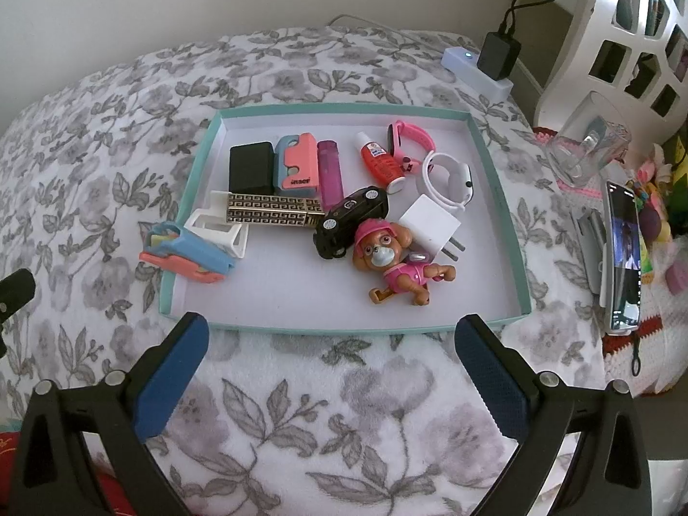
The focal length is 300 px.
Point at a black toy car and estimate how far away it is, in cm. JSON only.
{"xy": [351, 216], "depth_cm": 22.8}
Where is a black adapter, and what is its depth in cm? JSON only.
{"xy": [498, 54], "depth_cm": 30.3}
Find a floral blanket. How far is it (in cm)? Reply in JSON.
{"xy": [82, 196], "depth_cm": 29.2}
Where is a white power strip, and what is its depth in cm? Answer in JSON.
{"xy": [474, 73], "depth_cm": 35.2}
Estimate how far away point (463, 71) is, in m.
0.366
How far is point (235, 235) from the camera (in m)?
0.224
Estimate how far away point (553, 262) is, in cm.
23.5
